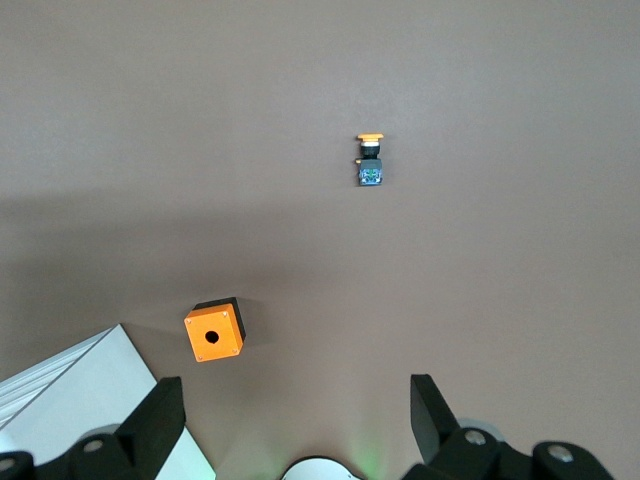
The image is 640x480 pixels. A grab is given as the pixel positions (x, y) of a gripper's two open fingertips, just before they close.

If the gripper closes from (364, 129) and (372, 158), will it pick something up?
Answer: No

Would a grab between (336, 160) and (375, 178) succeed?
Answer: No

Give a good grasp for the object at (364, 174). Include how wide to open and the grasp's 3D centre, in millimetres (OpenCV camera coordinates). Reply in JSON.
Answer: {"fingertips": [[350, 159], [386, 159]], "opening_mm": 55, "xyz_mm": [71, -127, 602]}

